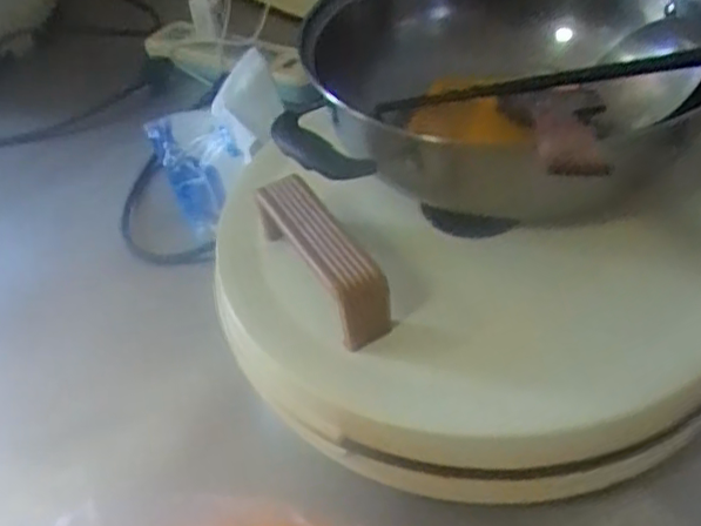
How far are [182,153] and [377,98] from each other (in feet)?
0.700

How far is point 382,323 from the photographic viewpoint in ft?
1.325

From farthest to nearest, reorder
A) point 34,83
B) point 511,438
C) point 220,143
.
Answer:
point 34,83, point 220,143, point 511,438

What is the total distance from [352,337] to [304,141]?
11.2 cm

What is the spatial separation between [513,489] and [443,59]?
0.336m

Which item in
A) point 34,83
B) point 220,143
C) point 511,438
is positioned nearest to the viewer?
point 511,438

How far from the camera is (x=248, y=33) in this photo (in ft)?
2.733

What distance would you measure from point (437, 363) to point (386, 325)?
0.115ft

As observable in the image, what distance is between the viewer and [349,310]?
1.302ft

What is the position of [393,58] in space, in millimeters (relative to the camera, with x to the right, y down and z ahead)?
(33, -154, 546)

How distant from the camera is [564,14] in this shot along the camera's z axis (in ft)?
1.789

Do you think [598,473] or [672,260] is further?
[672,260]

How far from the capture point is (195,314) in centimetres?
56.8

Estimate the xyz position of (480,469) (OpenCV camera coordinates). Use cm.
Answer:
(6.7, 10.6, 37.7)

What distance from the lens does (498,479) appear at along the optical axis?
0.384 metres

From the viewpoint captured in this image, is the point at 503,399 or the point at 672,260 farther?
the point at 672,260

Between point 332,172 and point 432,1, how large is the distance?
232mm

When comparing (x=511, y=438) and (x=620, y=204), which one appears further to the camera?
(x=620, y=204)

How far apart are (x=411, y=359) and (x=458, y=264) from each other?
0.247 ft

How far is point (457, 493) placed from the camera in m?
0.399

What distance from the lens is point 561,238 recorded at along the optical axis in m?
0.448

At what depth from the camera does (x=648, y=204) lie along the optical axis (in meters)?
0.445

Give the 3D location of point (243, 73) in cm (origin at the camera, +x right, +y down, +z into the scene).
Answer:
(-10.0, -17.7, 67.4)
